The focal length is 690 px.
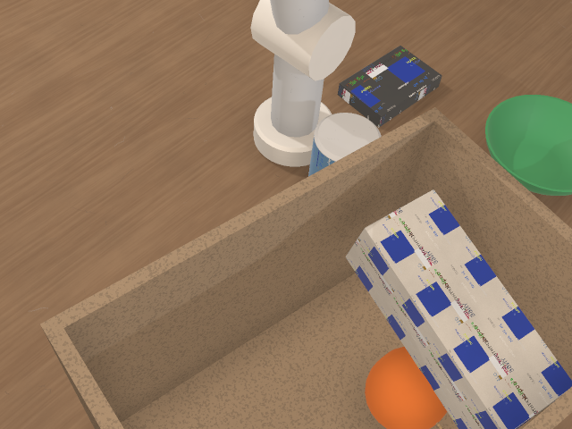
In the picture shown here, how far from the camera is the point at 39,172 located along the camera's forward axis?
0.830 m

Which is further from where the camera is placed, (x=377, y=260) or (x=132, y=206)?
(x=132, y=206)

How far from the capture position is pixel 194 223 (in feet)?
2.627

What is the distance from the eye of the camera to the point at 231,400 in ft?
2.227

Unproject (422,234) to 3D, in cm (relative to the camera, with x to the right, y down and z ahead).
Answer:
(11.6, 1.7, 58.9)

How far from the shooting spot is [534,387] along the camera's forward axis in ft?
1.808

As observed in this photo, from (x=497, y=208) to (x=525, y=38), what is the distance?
1.725 feet

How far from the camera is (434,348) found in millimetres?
572

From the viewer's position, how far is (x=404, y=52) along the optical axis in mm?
958

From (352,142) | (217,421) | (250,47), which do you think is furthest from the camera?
(250,47)

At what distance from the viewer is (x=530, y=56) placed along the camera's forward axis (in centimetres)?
100.3

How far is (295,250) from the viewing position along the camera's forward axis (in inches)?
24.72

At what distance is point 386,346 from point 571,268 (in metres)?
0.227

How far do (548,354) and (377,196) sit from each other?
8.07 inches

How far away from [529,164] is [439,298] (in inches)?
15.09

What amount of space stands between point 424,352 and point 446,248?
92 mm

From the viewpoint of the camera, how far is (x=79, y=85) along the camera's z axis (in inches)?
36.14

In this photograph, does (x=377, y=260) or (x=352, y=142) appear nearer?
(x=377, y=260)

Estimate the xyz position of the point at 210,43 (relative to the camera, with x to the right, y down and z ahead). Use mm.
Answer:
(-107, -243, 980)

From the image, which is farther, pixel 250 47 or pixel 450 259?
pixel 250 47

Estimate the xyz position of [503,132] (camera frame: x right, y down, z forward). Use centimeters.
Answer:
(28.1, -10.5, 89.0)

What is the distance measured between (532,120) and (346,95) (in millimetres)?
244

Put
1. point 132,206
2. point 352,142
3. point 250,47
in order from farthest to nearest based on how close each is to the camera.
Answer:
point 250,47
point 132,206
point 352,142
